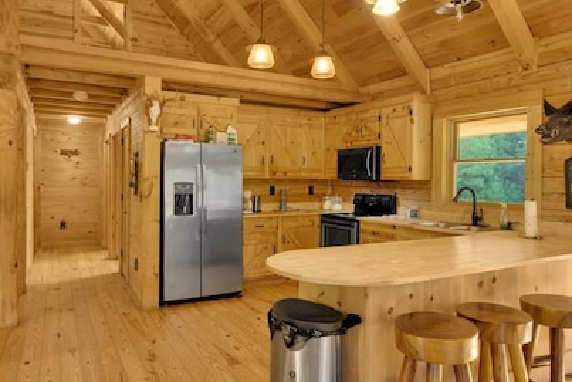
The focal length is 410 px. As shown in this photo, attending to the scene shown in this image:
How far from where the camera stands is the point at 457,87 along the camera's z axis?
4305 mm

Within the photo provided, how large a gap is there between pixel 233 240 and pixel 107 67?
2.25 m

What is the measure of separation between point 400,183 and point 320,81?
5.41 ft

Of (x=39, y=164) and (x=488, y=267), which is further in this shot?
(x=39, y=164)

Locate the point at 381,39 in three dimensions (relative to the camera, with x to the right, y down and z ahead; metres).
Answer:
(1.05, -1.69, 4.46)

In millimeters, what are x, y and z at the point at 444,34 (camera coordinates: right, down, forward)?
(1580, -1558, 4013)

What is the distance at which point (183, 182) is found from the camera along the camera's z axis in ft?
14.2

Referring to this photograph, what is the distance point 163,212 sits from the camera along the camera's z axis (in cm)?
428

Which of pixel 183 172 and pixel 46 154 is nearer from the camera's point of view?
pixel 183 172

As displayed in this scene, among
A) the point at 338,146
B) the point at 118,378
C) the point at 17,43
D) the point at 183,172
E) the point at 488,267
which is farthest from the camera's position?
the point at 338,146

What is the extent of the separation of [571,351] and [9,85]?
4931mm

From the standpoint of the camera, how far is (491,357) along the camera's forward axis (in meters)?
2.15

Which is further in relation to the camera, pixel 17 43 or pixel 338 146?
pixel 338 146

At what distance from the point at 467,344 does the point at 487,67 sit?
317 centimetres

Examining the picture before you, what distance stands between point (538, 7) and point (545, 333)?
253cm

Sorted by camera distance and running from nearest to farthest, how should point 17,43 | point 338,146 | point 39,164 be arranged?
point 17,43, point 338,146, point 39,164

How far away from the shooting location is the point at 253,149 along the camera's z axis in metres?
5.36

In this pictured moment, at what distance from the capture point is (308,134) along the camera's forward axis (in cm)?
578

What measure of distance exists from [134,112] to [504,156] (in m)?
4.12

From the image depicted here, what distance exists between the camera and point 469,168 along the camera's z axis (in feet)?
14.4

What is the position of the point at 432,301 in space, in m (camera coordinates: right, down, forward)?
(0.80, 0.60, 2.26)

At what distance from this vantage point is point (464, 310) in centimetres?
213

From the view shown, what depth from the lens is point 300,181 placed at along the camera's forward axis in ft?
20.0
